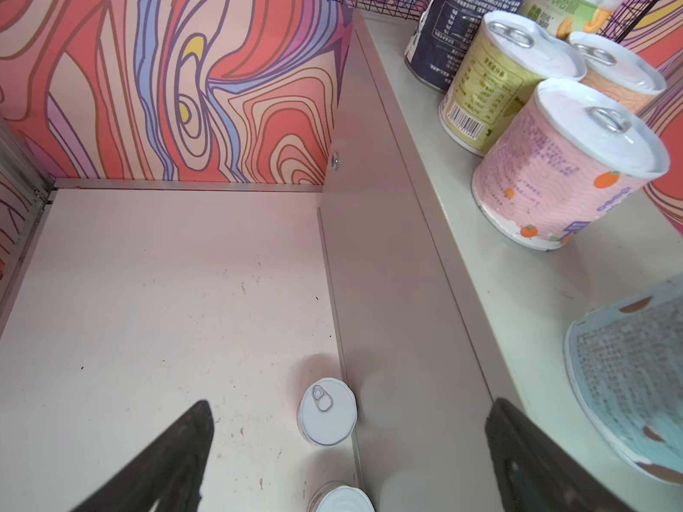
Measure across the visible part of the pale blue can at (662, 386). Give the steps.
Real span ~ 7.8 cm
Edge pixels: (662, 283), (662, 480)
Span in the image = 480 - 283 = 197 px
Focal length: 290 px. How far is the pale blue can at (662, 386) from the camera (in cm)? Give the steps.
Depth = focal length * real span / span in the image = 290 * 7.8 / 197 = 11.5 cm
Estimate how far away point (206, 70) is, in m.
0.453
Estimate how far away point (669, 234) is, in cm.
22.8
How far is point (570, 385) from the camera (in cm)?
14.1
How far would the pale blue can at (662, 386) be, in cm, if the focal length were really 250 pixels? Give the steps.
Depth = focal length * real span / span in the image = 250 * 7.8 / 197 = 9.9 cm
